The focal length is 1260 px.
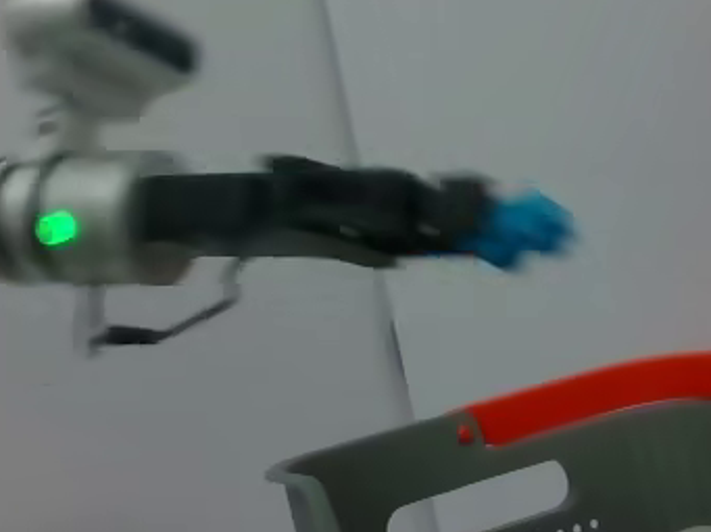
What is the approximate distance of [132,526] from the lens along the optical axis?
88.9 cm

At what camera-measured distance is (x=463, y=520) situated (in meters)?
0.973

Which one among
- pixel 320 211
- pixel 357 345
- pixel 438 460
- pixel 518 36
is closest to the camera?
pixel 320 211

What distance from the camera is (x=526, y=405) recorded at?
68.3 centimetres

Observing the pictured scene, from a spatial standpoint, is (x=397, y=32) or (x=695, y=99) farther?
(x=397, y=32)

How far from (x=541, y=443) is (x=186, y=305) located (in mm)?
329

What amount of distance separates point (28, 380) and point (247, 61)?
28.7 centimetres

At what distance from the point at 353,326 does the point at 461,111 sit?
0.202 m

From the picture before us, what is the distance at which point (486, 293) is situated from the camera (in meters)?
0.880

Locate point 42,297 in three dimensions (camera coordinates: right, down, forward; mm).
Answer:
(-218, 22, 870)

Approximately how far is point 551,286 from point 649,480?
0.551ft

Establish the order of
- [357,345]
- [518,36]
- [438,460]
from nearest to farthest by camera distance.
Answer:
[438,460] < [518,36] < [357,345]

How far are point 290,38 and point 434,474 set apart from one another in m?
0.429

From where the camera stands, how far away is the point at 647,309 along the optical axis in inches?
29.97

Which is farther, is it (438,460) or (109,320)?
(109,320)

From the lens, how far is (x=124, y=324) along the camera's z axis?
2.938ft

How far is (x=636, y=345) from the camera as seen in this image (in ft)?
2.539

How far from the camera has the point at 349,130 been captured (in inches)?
38.51

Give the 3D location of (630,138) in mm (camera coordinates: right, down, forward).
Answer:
(160, -74, 745)

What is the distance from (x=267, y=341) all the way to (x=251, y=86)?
0.631 ft

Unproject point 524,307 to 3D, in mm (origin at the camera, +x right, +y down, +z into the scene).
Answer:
(112, 28, 851)

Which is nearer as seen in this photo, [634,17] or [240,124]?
[634,17]

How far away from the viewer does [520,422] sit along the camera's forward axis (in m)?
0.679
